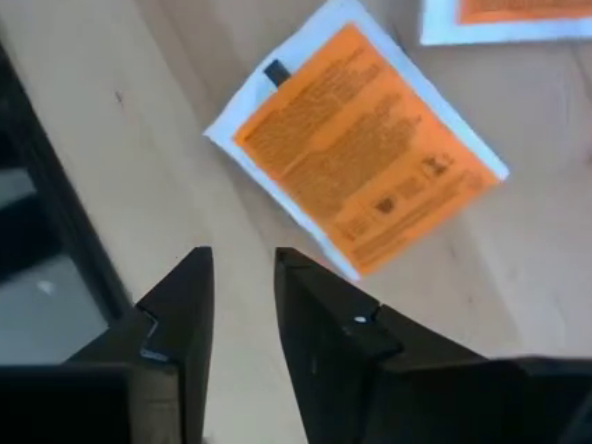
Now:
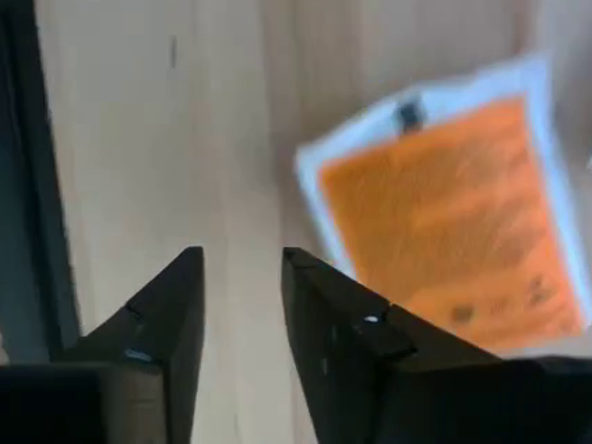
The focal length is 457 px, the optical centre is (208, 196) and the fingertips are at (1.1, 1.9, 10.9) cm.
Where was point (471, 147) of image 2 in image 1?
[331, 75]
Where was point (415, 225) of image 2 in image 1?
[317, 150]
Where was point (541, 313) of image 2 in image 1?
[448, 182]
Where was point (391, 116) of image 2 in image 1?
[266, 78]
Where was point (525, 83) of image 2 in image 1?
[347, 14]
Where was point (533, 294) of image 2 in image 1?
[434, 169]
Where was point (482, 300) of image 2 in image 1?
[394, 191]
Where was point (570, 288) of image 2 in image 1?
[468, 153]
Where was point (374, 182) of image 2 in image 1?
[274, 129]
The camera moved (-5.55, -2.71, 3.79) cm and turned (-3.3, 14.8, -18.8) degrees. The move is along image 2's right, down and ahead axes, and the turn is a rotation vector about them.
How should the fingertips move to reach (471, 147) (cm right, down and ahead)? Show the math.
Match in image 1: (331, 75)
Lens distortion: small
Corrected for the turn = (331, 75) rotated by (3.3, -14.8, 18.8) degrees = (248, 79)
Parallax in x = 248 - 471 = -223 px
Pixels from centre = 248 - 208 = 40 px
Depth = (focal length · move right - pixels from centre · move ahead) / parallax = (457 · (-5.55) - 40 · 3.79) / (-223) = (-2536.35 - 151.6) / (-223) = -2687.95 / (-223) = 12.1 cm
Right of the camera = (x - centre x) · depth / focal length = (471 - 208) · 12.1 / 457 = 7.0 cm
Down from the camera = (y - centre y) · depth / focal length = (147 - 196) · 12.1 / 457 = -1.3 cm
Offset = (right, down, depth) - fingertips = (7.0, -1.3, 12.1) - (1.1, 1.9, 10.9) = (5.9, -3.2, 1.2) cm
Between the fingers? no
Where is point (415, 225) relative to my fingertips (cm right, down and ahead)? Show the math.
Match in image 1: (317, 150)
Lens distortion: small
Corrected for the turn = (317, 150) rotated by (3.3, -14.8, 18.8) degrees = (212, 143)
Parallax in x = 212 - 415 = -203 px
Pixels from centre = 212 - 208 = 4 px
Depth = (focal length · move right - pixels from centre · move ahead) / parallax = (457 · (-5.55) - 4 · 3.79) / (-203) = (-2536.35 - 15.16) / (-203) = -2551.51 / (-203) = 12.6 cm
Right of the camera = (x - centre x) · depth / focal length = (415 - 208) · 12.6 / 457 = 5.7 cm
Down from the camera = (y - centre y) · depth / focal length = (225 - 196) · 12.6 / 457 = 0.8 cm
Offset = (right, down, depth) - fingertips = (5.7, 0.8, 12.6) - (1.1, 1.9, 10.9) = (4.6, -1.1, 1.7) cm
Between the fingers? no
